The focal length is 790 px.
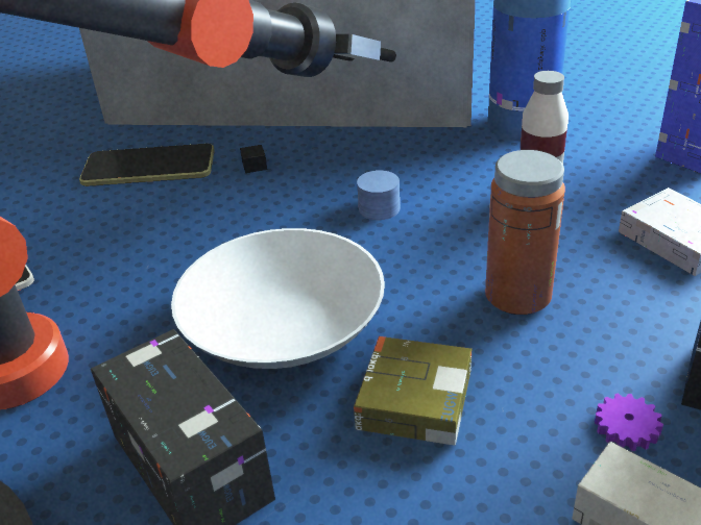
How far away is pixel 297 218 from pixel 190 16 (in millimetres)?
275

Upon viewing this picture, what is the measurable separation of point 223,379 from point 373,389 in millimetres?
137

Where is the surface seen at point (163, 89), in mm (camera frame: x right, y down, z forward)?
(-240, -223, 1024)

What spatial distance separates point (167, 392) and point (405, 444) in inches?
7.14

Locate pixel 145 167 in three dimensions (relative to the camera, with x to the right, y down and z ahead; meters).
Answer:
(-0.244, -0.114, 0.950)

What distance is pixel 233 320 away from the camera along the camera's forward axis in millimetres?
722

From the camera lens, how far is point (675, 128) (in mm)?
882

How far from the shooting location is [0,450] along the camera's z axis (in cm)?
62.2

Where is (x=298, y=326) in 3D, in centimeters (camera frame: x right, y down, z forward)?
(-4.6, 5.8, 71.0)

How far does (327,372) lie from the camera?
0.667 m

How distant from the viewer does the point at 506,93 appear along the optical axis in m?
0.940

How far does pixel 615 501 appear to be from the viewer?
1.644 ft

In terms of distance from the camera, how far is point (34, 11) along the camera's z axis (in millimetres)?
564

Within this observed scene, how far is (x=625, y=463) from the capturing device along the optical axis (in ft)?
1.722

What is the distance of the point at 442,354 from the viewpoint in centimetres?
63.6

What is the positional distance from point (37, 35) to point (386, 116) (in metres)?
0.692
